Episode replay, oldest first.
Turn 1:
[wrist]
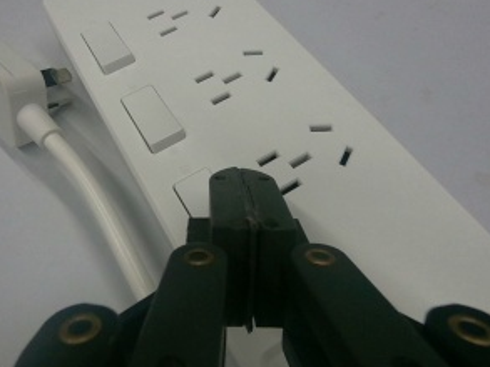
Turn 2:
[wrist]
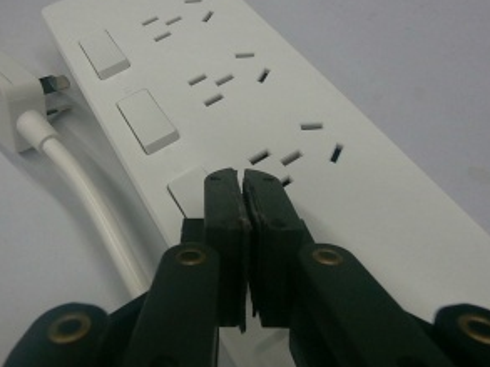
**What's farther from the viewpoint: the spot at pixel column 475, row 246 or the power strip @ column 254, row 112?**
power strip @ column 254, row 112

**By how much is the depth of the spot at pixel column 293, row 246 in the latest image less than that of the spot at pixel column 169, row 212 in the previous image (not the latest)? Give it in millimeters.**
40

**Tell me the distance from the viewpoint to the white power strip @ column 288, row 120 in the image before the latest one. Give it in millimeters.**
133

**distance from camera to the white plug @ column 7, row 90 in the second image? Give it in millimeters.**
128

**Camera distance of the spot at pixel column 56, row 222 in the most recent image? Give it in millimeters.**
140

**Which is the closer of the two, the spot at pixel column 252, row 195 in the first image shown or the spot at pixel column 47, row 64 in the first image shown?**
spot at pixel column 252, row 195 in the first image shown

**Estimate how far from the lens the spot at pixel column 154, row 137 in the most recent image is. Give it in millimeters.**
128

